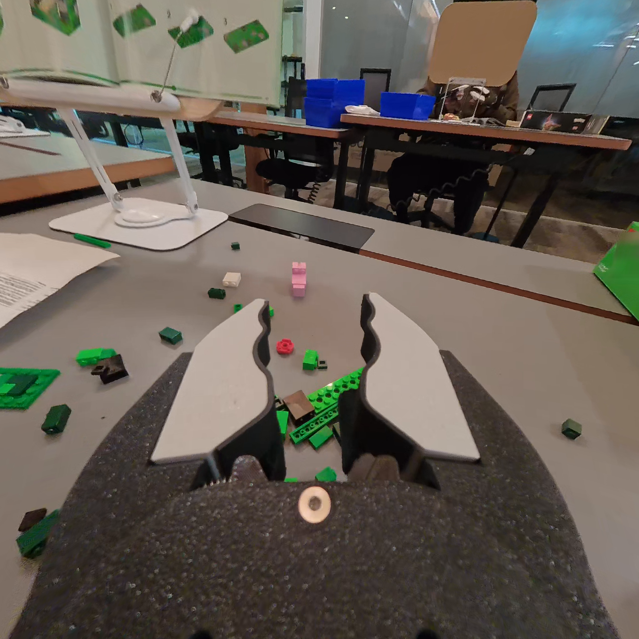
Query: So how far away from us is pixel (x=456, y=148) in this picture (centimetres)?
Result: 127.1
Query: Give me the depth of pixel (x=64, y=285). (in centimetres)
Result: 26.8
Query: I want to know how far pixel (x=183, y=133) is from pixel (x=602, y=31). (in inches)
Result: 144.9
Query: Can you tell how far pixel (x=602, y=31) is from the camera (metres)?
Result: 2.269
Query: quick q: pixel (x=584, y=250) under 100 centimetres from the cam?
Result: no
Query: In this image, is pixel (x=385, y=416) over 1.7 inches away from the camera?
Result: yes
